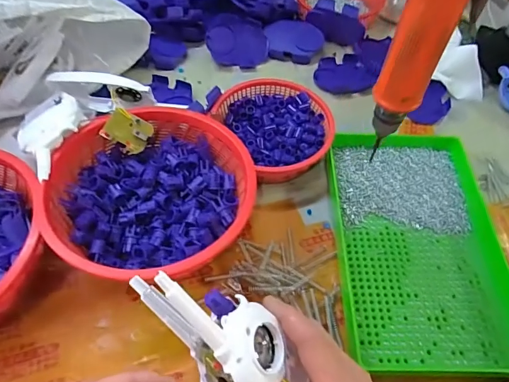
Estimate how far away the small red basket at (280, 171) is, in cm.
44.6
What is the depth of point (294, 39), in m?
0.546
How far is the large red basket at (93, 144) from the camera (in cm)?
36.9
